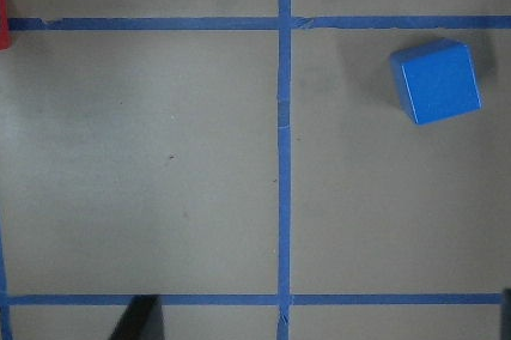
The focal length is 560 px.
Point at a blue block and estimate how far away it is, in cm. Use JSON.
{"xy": [435, 77], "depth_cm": 39.5}
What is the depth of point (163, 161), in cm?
45.8
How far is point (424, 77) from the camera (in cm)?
39.5
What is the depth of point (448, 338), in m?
0.49
